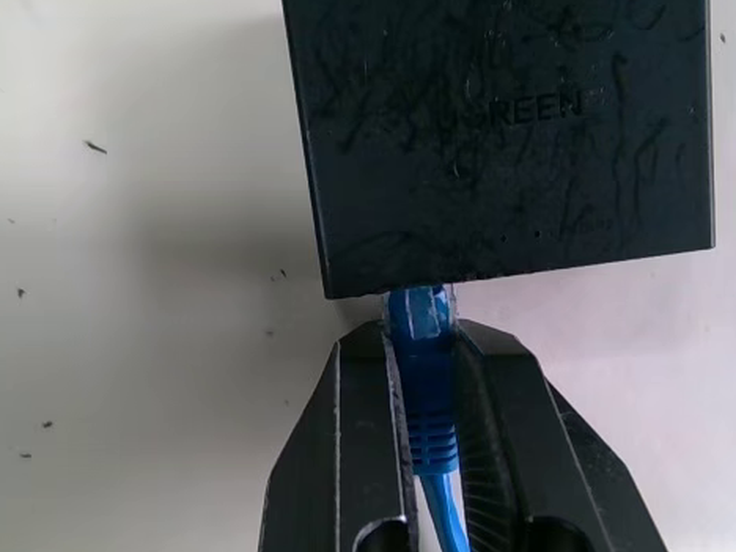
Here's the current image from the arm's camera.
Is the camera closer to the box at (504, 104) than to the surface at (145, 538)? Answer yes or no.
yes
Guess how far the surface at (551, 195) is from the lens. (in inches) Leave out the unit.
3.0
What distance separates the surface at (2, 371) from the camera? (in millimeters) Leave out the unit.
98
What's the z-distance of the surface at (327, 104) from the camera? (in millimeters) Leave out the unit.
74
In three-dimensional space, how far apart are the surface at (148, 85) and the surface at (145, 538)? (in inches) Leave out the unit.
2.9
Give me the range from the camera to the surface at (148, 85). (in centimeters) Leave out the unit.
9.6
